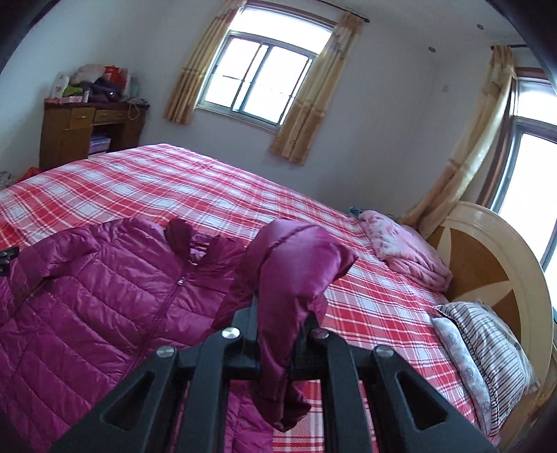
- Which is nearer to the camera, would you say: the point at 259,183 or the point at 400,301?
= point at 400,301
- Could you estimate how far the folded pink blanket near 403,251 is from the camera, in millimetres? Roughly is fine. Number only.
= 788
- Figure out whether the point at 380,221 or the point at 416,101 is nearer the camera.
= point at 380,221
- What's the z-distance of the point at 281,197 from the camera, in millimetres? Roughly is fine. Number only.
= 1008
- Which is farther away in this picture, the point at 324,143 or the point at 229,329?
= point at 324,143
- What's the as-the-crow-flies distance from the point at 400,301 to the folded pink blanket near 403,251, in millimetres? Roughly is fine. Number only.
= 300
